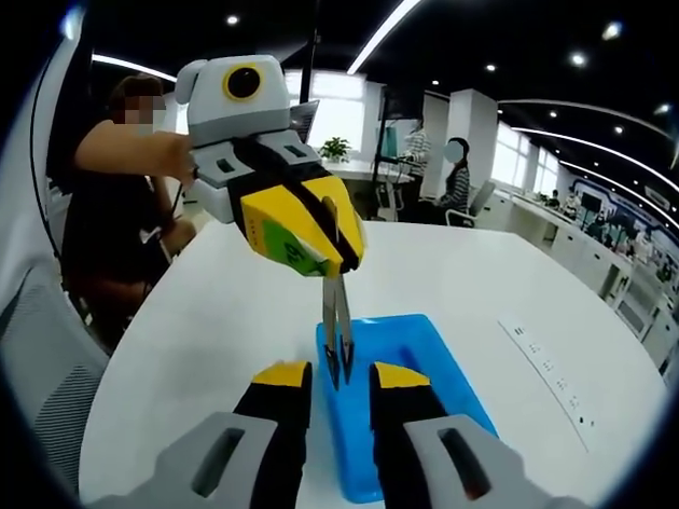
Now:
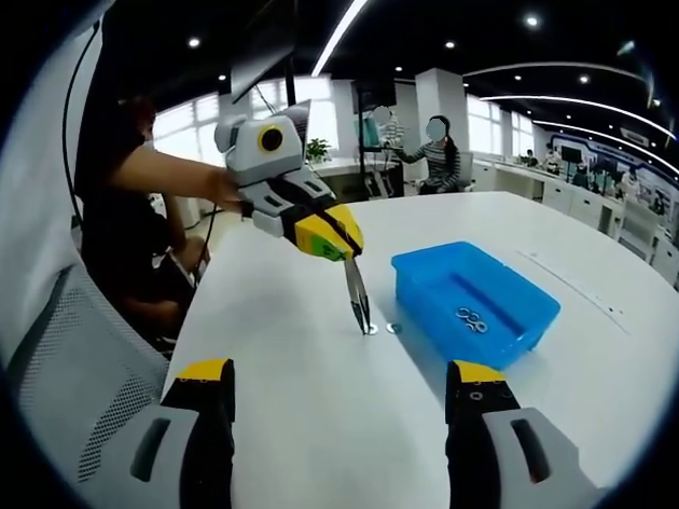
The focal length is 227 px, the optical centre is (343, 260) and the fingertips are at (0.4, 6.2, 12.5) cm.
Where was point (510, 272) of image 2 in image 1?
[458, 373]
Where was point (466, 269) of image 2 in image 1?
[417, 347]
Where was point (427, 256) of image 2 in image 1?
[378, 326]
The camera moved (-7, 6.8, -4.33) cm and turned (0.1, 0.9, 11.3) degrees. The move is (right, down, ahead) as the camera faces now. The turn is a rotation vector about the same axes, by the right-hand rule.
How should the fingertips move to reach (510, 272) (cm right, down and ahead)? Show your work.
In image 1: (458, 373)
Lens distortion: too large to triangulate
Depth: about 20.8 cm
Right of the camera: about 19.0 cm
Down from the camera: about 1.3 cm
From the fingertips = (right, down, depth) - fingertips = (19.0, 1.3, 20.8) - (0.4, 6.2, 12.5) = (18.6, -4.9, 8.3) cm
Between the fingers? no
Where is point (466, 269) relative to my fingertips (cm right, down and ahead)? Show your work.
In image 1: (417, 347)
Lens distortion: too large to triangulate
Depth: about 27.9 cm
Right of the camera: about 16.8 cm
Down from the camera: about 1.1 cm
From the fingertips = (right, down, depth) - fingertips = (16.8, 1.1, 27.9) - (0.4, 6.2, 12.5) = (16.4, -5.1, 15.4) cm
Between the fingers? no
